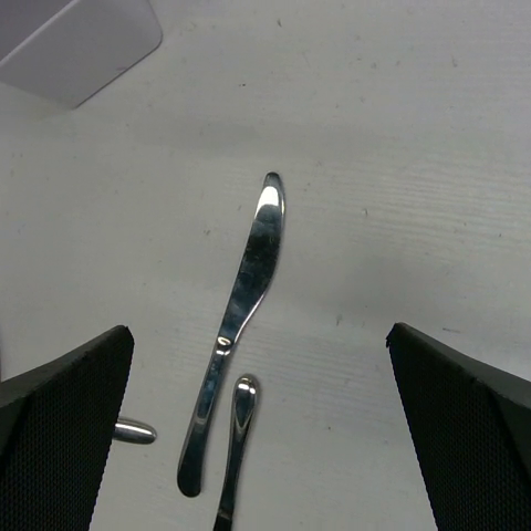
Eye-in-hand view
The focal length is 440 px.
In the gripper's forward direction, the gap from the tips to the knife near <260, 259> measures 10.1 centimetres.
